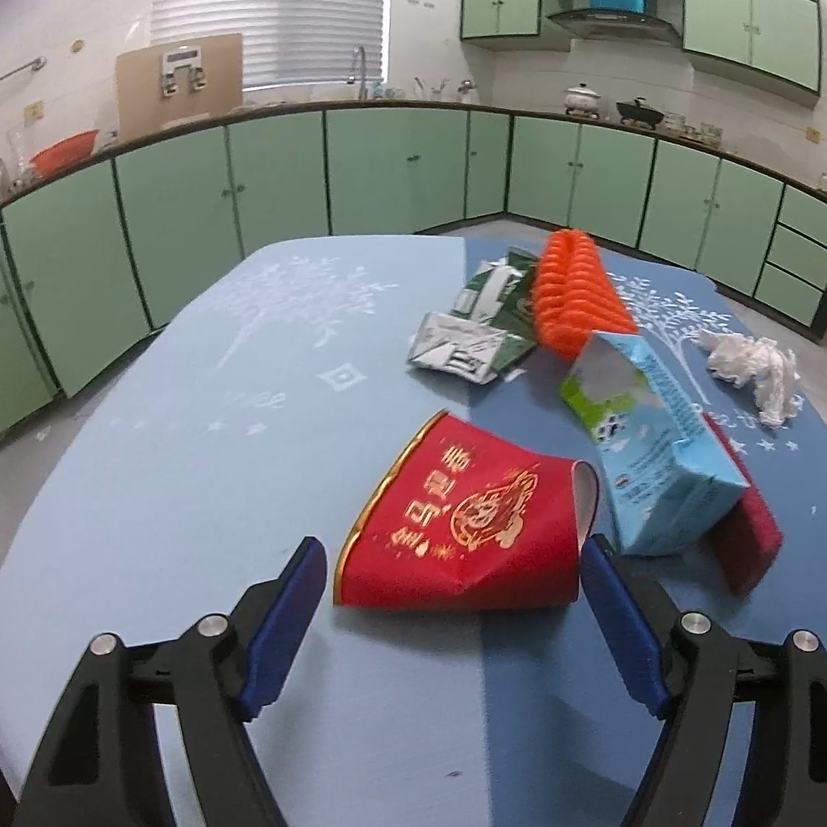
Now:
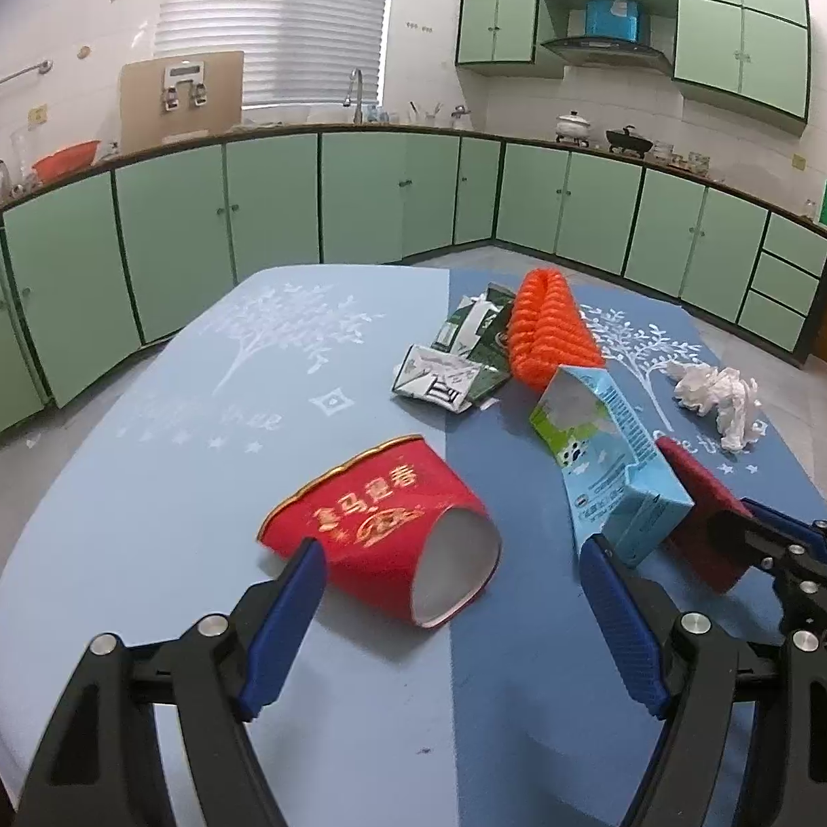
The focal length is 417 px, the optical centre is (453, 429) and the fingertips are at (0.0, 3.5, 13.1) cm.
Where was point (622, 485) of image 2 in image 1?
[670, 463]
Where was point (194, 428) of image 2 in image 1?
[194, 413]
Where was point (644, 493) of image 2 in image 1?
[696, 473]
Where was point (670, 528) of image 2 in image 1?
[723, 512]
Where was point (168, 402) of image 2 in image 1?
[166, 386]
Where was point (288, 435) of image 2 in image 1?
[295, 415]
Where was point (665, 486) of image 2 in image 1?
[717, 465]
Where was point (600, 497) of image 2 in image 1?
[643, 477]
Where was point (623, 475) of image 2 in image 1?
[670, 452]
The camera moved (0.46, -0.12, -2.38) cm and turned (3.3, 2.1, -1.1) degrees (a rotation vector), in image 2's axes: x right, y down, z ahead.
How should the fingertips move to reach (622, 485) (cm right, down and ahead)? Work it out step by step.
Match in image 1: (670, 463)
Lens distortion: too large to triangulate
Estimated depth: about 16.9 cm
Right of the camera: about 7.3 cm
Down from the camera: about 2.4 cm
From the fingertips = (right, down, depth) - fingertips = (7.3, 2.4, 16.9) - (0.0, 3.5, 13.1) = (7.3, -1.1, 3.8) cm
Would closing now pinch that exact spot? no
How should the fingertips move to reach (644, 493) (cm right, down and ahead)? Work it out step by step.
Match in image 1: (696, 473)
Lens distortion: too large to triangulate
Estimated depth: about 15.9 cm
Right of the camera: about 7.9 cm
Down from the camera: about 2.7 cm
From the fingertips = (right, down, depth) - fingertips = (7.9, 2.7, 15.9) - (0.0, 3.5, 13.1) = (7.9, -0.8, 2.8) cm
Would closing now pinch that exact spot? no
